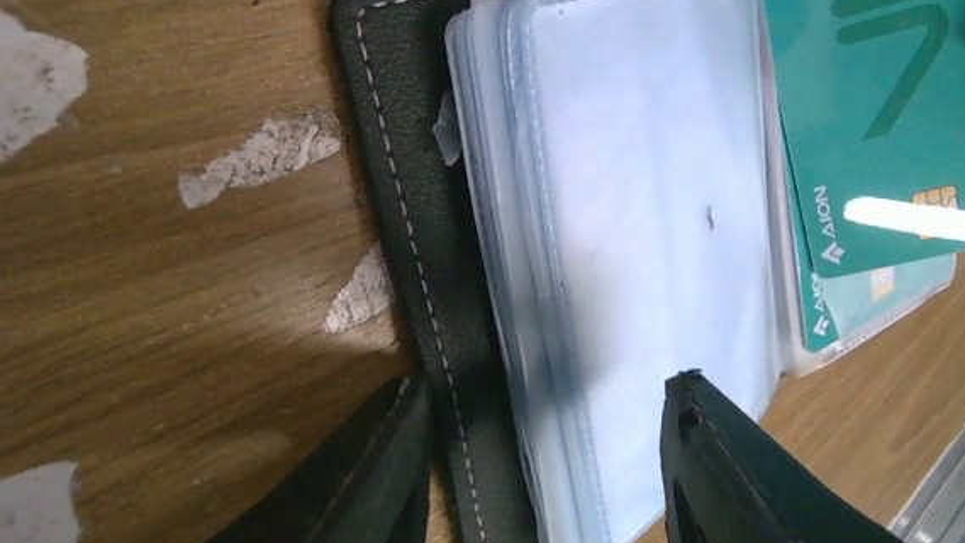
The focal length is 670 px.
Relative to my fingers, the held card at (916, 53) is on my right.
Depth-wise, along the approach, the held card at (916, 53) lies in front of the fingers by 5.3 centimetres.
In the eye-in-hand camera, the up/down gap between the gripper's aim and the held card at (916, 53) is 3.9 centimetres up.
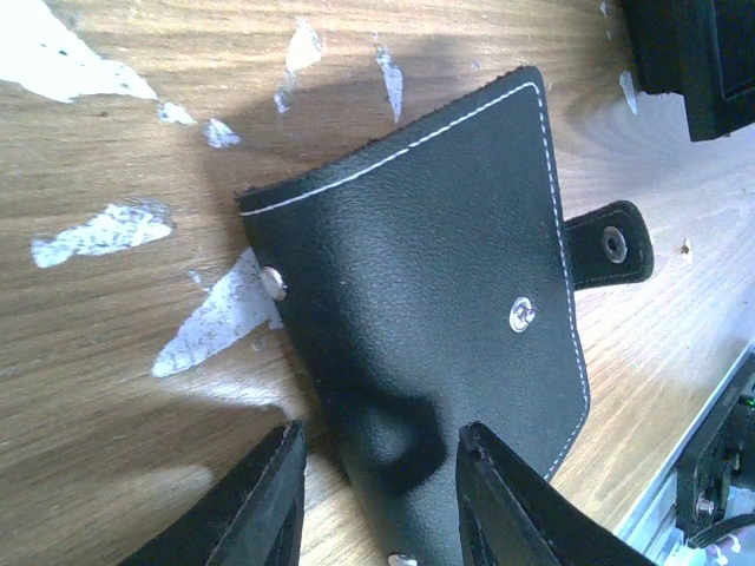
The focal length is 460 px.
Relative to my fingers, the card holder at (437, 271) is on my right.
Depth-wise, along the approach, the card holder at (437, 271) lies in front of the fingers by 1.3 centimetres.
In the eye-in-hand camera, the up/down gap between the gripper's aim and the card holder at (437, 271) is 3.5 centimetres up.
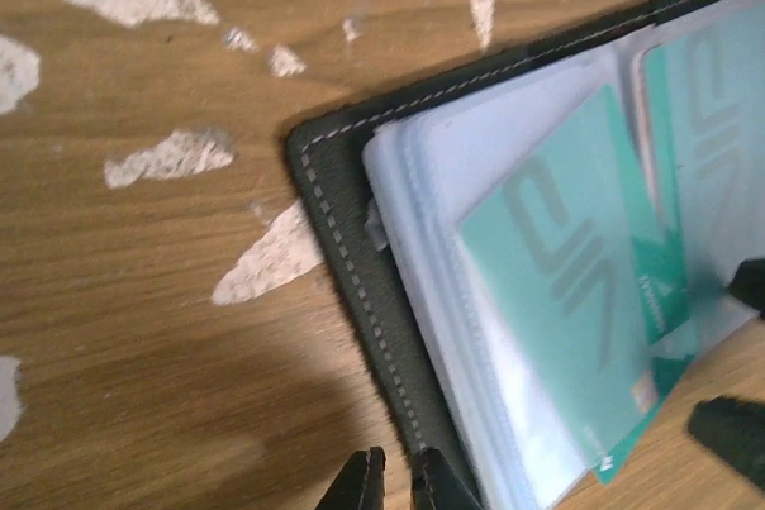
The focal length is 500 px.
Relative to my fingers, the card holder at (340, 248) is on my left.
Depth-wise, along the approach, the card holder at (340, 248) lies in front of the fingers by 1.7 centimetres.
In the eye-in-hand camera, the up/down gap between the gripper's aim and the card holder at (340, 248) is 4.1 centimetres up.
